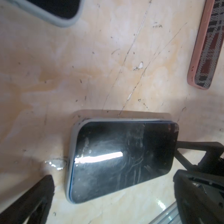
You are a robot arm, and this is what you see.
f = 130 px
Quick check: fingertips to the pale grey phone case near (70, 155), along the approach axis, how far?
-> 1.6 cm
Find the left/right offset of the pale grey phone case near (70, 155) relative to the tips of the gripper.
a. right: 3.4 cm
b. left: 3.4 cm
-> b. left: 3.4 cm
